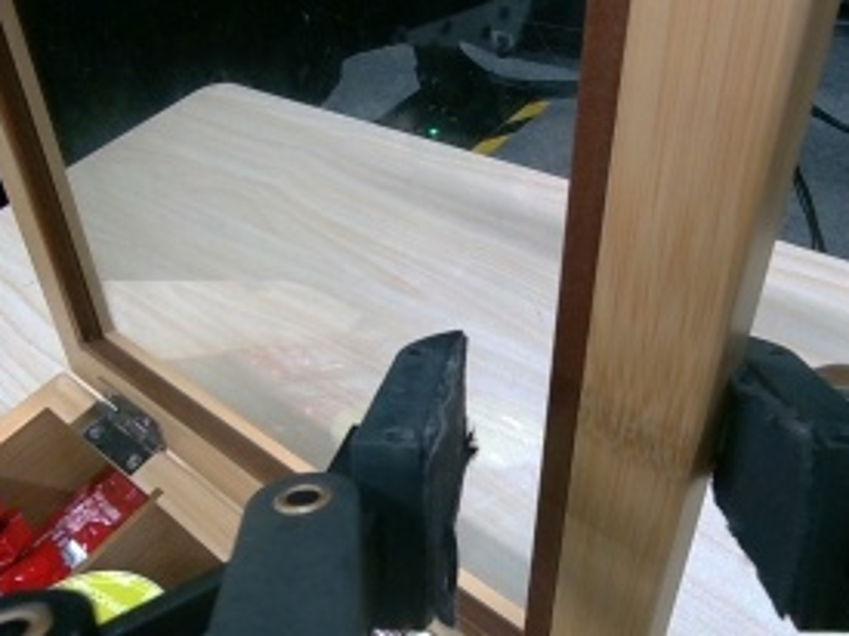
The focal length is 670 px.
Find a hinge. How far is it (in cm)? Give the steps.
Pixel: (125, 433)
Edge pixels: (106, 456), (144, 412)
Span in pixels = √((144 − 106)² + (456 − 412)²) = 58 px
Physical span ≈ 1.9 cm
Depth = focal length × physical span / span in pixels = 670 × 1.9 / 58 = 21.9 cm
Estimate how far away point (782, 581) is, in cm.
7.6
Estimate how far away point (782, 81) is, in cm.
6.2
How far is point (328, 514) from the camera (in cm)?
6.5
